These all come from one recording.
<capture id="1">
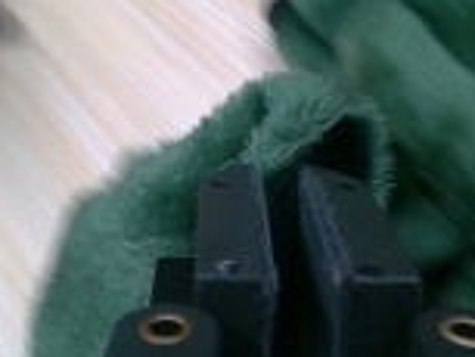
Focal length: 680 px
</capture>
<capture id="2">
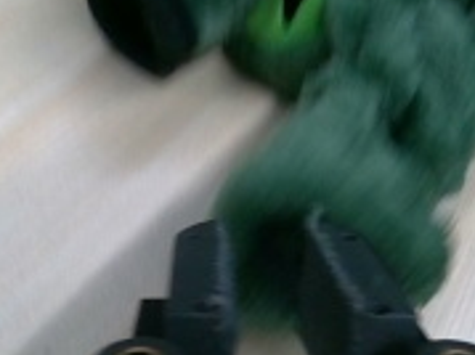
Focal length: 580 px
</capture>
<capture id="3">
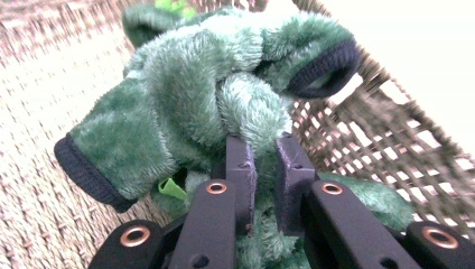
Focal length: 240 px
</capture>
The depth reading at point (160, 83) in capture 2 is 18.9cm.
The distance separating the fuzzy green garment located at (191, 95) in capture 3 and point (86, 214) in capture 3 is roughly 14.9cm.
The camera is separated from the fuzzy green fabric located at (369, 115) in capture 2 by 15.1cm.
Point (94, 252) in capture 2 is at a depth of 14.9cm.
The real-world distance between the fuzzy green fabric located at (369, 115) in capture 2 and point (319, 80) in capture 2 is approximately 2.3cm.
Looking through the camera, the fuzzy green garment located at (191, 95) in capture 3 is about 9.1cm away.
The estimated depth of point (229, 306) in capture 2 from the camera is 8.2cm.
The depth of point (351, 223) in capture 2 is 11.5cm.
